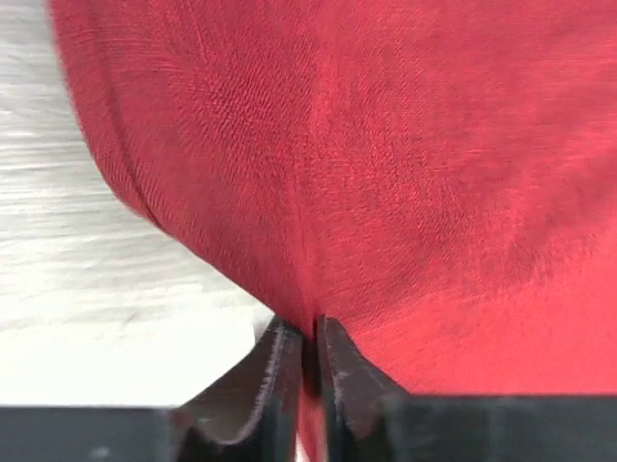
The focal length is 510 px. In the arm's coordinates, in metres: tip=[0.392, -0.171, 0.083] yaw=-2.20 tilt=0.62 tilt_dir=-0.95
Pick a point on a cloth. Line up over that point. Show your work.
Cloth: pixel (461, 155)
Where the gripper would land: (272, 263)
Gap right in the image ≈ 0.083 m
Gap up in the image ≈ 0.043 m
Image right, in the arm's axes = (cos(yaw), sin(yaw)) = (cos(-2.20), sin(-2.20)) = (-0.589, -0.808)
Image up, in the arm's axes = (-sin(yaw), cos(yaw)) = (0.808, -0.589)
Move = gap right × image right + gap up × image up = 0.083 × (-0.589, -0.808) + 0.043 × (0.808, -0.589) = (-0.014, -0.092) m
New position = tip + move = (0.392, -0.171) + (-0.014, -0.092) = (0.378, -0.263) m
Distance to move = √((-0.014)² + (-0.092)²) = 0.093 m
Lined up before moving (within 0.02 m)? 0.093 ≥ 0.02, so no
